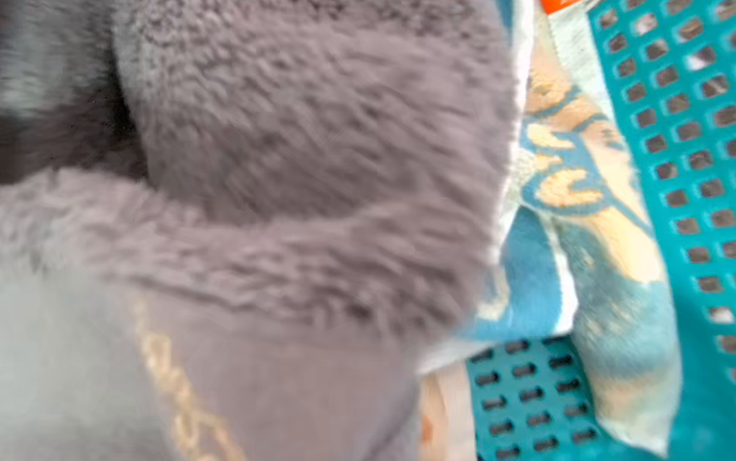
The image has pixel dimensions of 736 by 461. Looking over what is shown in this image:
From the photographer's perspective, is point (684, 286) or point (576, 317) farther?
point (684, 286)

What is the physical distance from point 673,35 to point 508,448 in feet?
0.55

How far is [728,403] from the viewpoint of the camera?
24.2cm

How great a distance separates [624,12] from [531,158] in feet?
0.30

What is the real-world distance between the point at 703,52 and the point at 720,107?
0.02 meters

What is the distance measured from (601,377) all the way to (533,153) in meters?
0.09

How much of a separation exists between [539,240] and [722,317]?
0.09m

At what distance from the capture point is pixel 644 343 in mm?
215

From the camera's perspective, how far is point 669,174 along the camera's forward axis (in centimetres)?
24.7

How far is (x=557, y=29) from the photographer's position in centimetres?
24.9

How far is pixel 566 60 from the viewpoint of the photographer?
0.25m

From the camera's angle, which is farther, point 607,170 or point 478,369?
point 478,369

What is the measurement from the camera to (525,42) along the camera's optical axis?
194 mm

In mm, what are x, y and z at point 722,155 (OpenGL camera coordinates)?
(126, 28, -223)

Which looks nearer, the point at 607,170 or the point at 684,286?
the point at 607,170

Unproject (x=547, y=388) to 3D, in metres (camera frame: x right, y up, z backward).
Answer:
(0.069, -0.060, -0.238)

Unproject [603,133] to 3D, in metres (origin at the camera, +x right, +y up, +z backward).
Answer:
(0.083, 0.035, -0.211)

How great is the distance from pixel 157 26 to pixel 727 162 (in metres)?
0.21

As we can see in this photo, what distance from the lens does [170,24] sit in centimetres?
8.7

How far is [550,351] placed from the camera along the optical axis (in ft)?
0.79

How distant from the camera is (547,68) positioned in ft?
0.71
